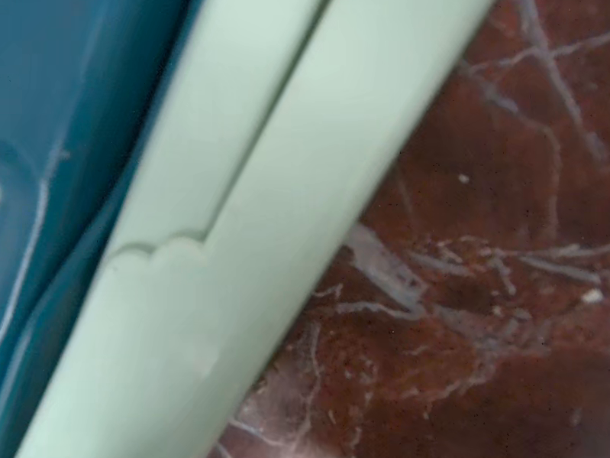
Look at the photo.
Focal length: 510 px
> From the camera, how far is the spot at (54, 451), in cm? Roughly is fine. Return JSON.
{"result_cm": 9}
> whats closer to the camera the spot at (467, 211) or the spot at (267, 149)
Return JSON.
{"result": "spot at (267, 149)"}
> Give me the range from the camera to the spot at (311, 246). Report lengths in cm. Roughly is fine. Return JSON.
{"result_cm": 8}
